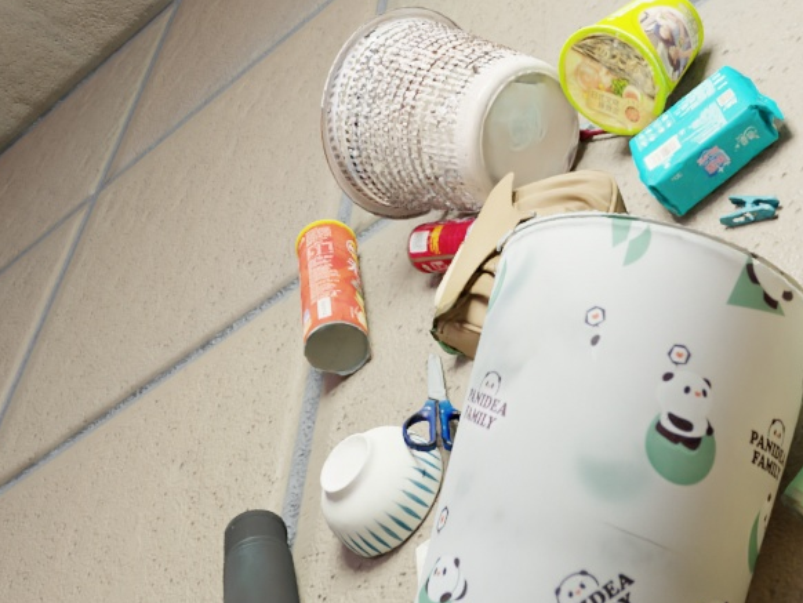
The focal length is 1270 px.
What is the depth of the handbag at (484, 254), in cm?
108.5
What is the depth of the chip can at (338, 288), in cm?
138.8
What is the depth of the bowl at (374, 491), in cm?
110.9
